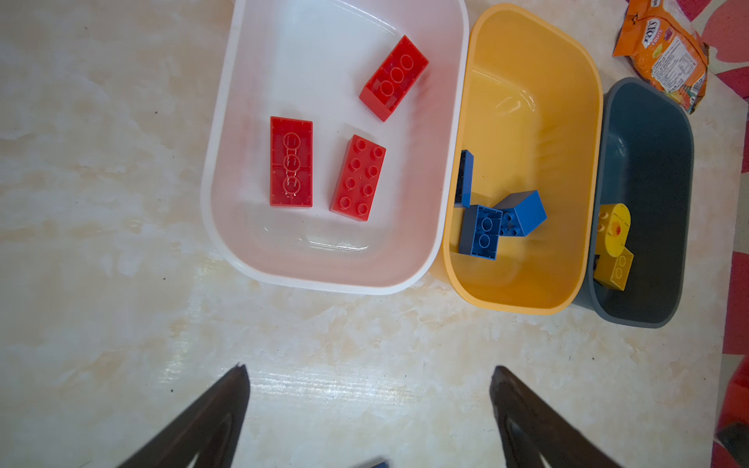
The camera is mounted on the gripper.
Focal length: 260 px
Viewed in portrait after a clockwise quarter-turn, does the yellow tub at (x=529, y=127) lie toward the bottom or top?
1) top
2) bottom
2) bottom
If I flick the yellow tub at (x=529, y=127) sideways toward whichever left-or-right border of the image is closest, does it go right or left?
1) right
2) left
1) right
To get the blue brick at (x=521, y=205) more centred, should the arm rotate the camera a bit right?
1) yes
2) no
1) yes
